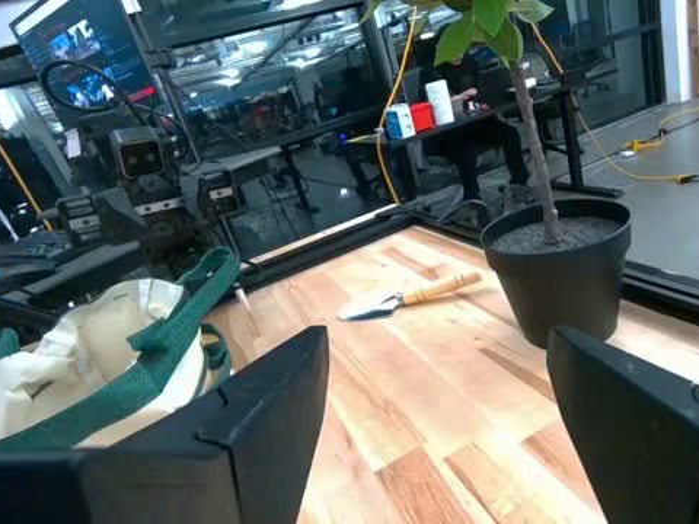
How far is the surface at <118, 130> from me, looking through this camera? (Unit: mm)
Around 554 mm
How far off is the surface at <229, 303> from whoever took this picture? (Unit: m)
Around 0.728 m
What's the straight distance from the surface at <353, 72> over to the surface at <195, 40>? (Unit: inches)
Around 46.2 in
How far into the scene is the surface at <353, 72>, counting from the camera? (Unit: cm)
Around 381.2 cm
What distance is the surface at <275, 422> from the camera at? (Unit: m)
Around 0.073 m
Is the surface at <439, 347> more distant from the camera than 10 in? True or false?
True
